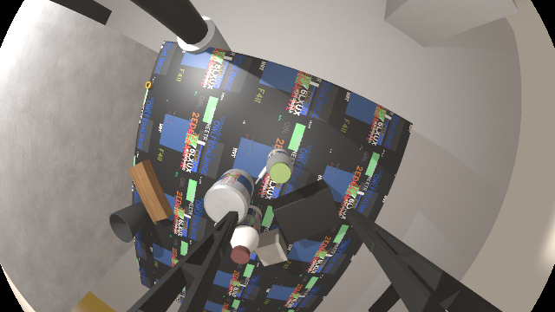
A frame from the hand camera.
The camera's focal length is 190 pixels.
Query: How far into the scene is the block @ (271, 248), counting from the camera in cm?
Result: 35.4
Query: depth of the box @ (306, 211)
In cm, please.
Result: 33.9
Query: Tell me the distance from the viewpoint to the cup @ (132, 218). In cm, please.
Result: 32.0
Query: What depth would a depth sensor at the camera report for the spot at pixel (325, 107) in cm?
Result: 35.9
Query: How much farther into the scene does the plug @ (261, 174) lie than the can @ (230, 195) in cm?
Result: 10.0
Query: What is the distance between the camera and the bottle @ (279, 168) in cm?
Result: 26.2
